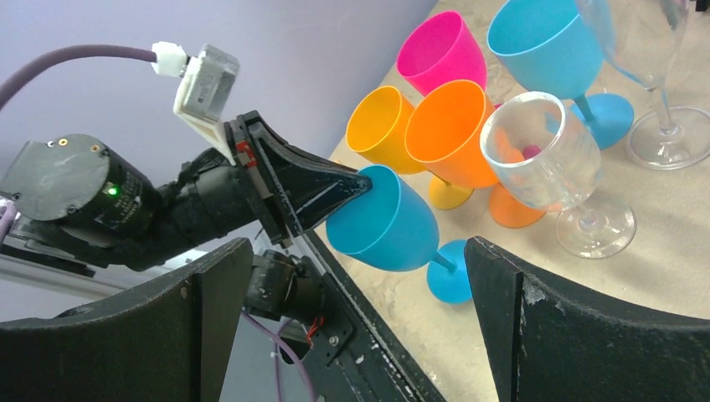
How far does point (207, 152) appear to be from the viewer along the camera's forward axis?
0.279 m

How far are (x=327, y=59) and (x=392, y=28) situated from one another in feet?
0.512

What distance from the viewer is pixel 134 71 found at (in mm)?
579

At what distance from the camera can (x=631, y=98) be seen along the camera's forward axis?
0.378 m

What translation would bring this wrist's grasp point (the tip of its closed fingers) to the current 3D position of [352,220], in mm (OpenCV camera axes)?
(-7, -2, 194)

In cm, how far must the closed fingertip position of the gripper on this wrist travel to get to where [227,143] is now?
15.4

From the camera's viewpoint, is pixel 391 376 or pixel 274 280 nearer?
pixel 391 376

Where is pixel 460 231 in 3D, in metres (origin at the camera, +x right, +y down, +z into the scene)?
(0.124, 0.031, 0.458)

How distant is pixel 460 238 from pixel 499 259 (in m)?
0.347

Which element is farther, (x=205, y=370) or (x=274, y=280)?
(x=274, y=280)

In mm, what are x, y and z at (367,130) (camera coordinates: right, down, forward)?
(7, -92, 435)

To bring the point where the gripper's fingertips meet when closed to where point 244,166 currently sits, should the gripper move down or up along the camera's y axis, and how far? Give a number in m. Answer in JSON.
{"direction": "up", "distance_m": 0.045}

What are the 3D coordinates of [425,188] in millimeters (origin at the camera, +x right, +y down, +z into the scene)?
(93, -28, 531)

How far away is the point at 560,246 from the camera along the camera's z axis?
366mm

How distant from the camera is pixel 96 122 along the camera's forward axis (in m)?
0.582

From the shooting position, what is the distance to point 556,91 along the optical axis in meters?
0.321

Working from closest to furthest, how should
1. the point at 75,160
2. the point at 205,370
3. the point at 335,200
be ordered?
the point at 205,370
the point at 75,160
the point at 335,200

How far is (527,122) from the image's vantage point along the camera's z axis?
25.6 centimetres

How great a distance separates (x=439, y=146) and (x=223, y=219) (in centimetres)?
21.7

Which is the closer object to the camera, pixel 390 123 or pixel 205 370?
pixel 205 370

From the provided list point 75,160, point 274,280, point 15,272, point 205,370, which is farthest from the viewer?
point 15,272

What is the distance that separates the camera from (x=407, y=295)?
47.4 centimetres

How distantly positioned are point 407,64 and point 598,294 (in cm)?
37.4

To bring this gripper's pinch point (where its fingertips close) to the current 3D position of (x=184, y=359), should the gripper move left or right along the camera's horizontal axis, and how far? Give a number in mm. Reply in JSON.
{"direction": "left", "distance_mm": 44}

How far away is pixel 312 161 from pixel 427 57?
21.6cm

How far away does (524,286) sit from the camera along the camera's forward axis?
3.84 inches

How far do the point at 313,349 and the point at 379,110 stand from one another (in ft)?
1.170
